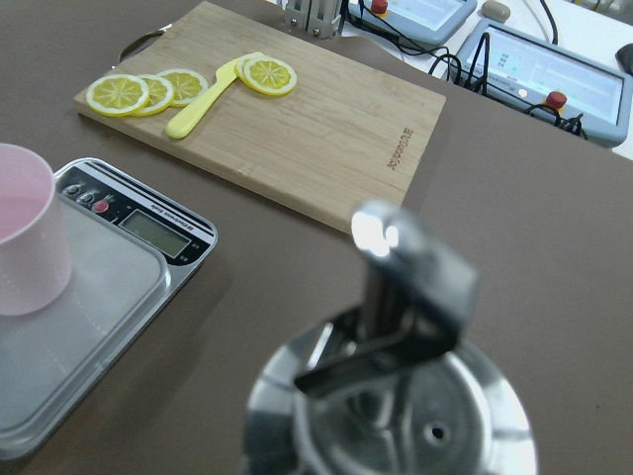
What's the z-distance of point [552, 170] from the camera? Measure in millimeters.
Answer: 520 mm.
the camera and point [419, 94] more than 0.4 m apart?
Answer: Yes.
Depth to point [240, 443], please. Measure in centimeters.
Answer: 30.0 cm.
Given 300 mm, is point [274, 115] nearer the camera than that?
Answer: No.
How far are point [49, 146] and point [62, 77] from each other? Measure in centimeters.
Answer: 10.3 cm.
